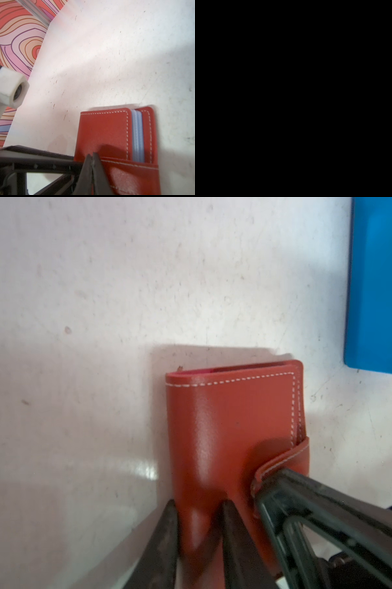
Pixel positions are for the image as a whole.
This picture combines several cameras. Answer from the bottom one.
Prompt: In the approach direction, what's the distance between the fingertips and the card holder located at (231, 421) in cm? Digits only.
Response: 1.2

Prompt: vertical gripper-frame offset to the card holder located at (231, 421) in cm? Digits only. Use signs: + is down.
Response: -3.8

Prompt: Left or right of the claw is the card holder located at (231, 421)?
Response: right

